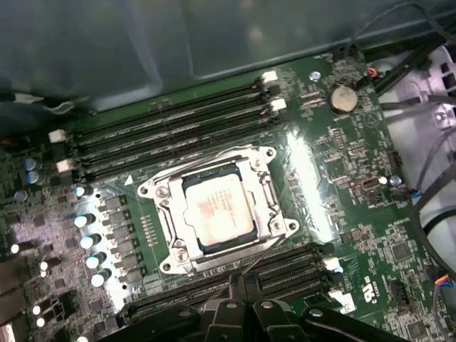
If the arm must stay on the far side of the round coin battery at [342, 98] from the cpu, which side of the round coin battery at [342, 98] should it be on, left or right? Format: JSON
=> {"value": "right"}
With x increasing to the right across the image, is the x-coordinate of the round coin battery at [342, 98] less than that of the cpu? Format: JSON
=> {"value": "no"}
